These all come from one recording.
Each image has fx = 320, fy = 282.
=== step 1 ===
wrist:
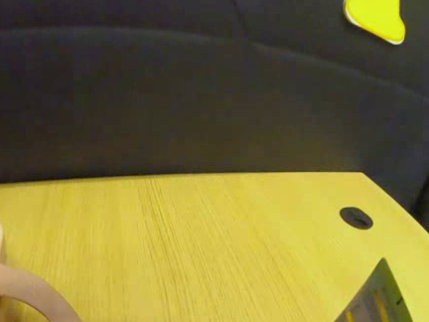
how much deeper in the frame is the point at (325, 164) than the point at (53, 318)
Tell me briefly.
15.5 inches behind.
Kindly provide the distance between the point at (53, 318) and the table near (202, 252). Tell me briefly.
7.4 inches
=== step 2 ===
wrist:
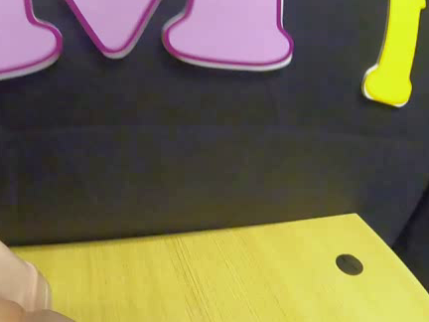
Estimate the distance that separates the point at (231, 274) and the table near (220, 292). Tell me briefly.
Around 1.6 inches.
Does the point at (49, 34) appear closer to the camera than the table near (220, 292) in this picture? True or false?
true
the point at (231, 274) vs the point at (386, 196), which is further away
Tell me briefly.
The point at (386, 196) sits farther back.
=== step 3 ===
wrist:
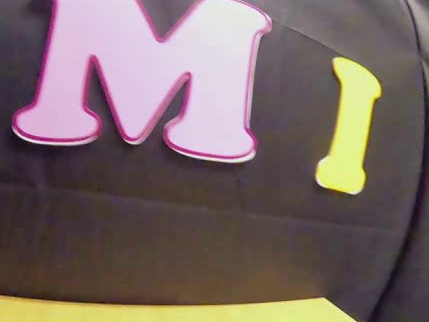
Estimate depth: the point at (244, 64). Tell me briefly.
I'd say 18.9 inches.
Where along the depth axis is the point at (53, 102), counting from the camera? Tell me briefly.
Looks like 14.6 inches.
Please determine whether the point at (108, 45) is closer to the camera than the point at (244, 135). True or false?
true
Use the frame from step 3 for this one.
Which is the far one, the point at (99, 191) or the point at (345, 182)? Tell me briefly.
It's the point at (345, 182).
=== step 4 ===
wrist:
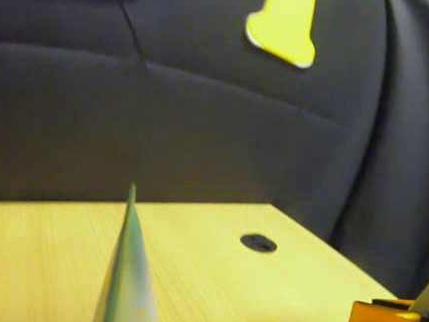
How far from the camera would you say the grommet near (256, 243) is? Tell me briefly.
The grommet near (256, 243) sits about 17.7 inches away.
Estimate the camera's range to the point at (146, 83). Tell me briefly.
The point at (146, 83) sits about 14.4 inches away.
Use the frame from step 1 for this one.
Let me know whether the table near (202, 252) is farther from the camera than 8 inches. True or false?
true
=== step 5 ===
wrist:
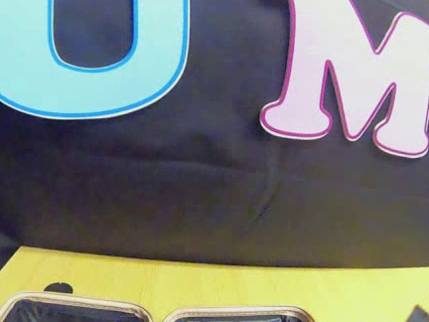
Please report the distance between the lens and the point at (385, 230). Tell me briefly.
The camera is 22.9 inches from the point at (385, 230).
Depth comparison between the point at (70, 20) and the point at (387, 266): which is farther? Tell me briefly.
My answer is the point at (387, 266).
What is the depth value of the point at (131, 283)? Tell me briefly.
I'd estimate 20.8 inches.
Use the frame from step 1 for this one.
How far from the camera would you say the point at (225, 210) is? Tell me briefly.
It's roughly 14.9 inches from the lens.
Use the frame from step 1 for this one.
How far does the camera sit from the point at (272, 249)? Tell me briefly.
Approximately 13.1 inches.
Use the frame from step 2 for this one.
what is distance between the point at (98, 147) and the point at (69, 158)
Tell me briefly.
~1.4 inches
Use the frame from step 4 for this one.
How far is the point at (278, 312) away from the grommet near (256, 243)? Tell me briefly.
6.1 inches
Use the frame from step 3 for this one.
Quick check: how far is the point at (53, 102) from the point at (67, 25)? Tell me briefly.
Roughly 5.0 inches.
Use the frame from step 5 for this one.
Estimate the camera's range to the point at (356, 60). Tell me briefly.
That's 16.8 inches.
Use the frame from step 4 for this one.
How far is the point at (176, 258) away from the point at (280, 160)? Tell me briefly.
roughly 11.3 inches
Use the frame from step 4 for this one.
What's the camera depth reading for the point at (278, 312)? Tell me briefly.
Roughly 11.9 inches.
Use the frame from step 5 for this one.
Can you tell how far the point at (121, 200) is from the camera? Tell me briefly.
The depth is 18.6 inches.
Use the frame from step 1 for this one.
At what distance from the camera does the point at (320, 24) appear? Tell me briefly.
14.5 inches, roughly.
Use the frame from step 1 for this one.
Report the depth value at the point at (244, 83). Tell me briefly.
15.0 inches.
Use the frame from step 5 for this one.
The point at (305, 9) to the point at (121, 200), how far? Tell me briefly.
16.9 inches or so.
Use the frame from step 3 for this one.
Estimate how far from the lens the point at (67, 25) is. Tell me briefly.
14.4 inches or so.
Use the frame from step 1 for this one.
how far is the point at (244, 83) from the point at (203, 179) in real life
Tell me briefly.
approx 6.2 inches
